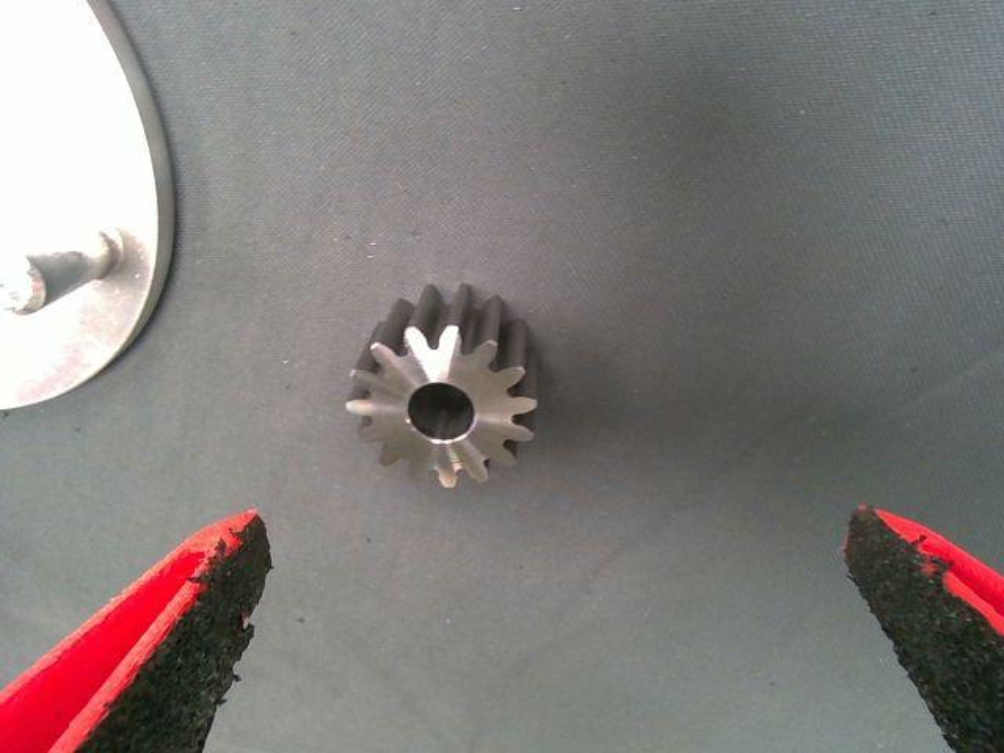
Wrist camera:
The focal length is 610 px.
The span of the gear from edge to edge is 3.9 cm.
